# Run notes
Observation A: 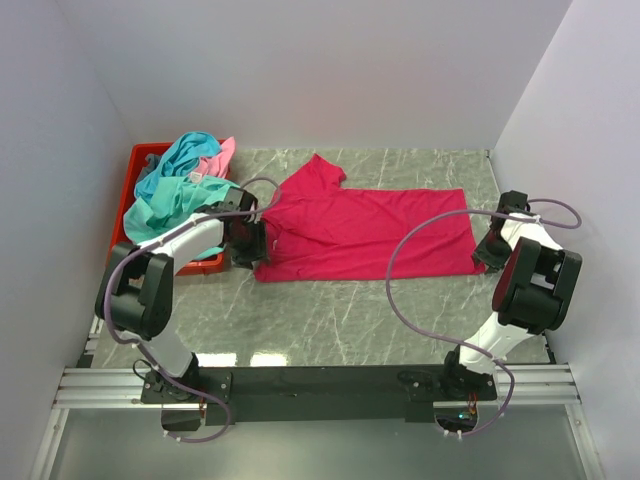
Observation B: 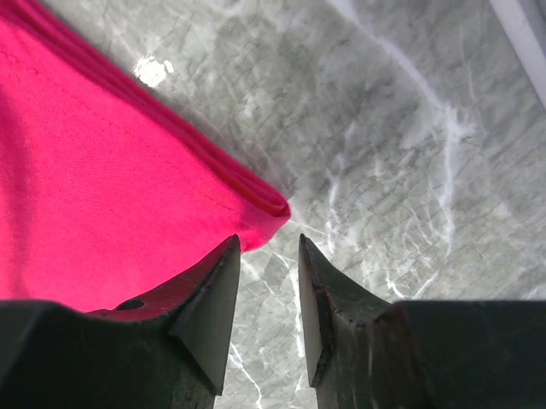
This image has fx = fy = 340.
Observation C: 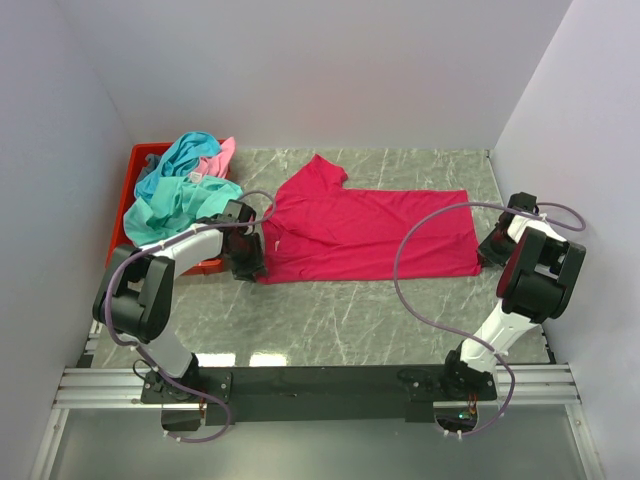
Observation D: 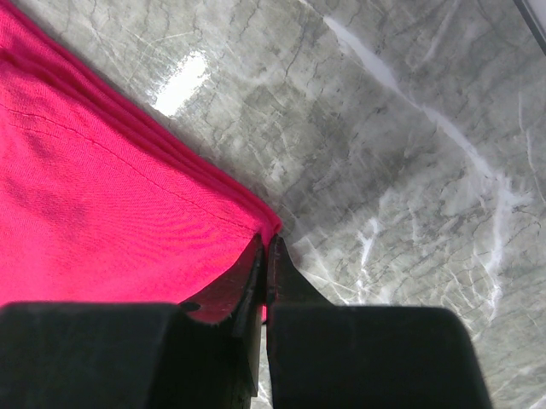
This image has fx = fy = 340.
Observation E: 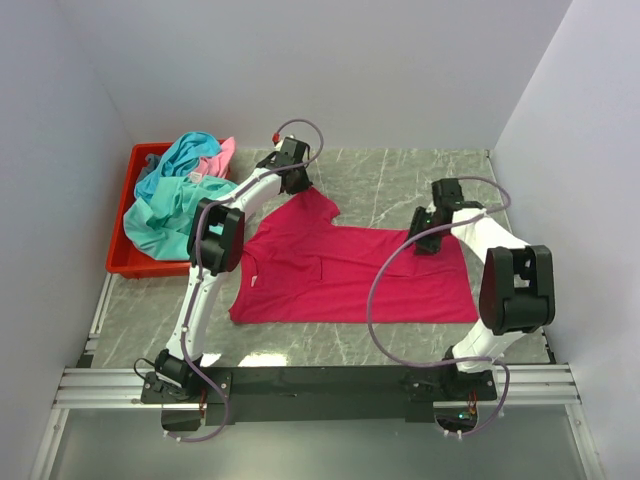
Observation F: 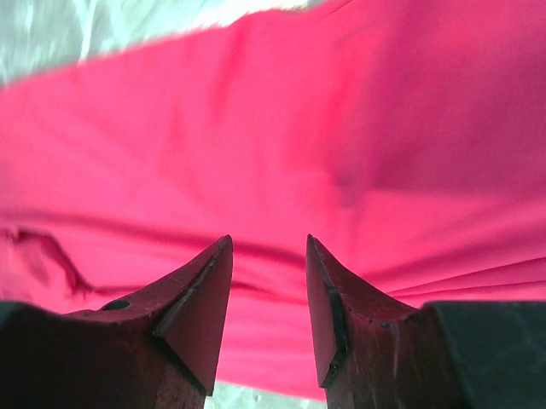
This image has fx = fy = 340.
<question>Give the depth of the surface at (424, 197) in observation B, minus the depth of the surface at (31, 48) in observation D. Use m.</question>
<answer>0.055</answer>
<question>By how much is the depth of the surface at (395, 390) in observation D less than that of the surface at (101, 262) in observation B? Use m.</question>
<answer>0.148</answer>
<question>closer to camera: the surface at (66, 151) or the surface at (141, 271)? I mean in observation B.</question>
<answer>surface at (66, 151)</answer>
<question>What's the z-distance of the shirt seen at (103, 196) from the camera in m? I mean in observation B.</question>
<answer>0.155</answer>
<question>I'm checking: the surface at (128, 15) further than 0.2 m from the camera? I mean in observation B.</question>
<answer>no</answer>
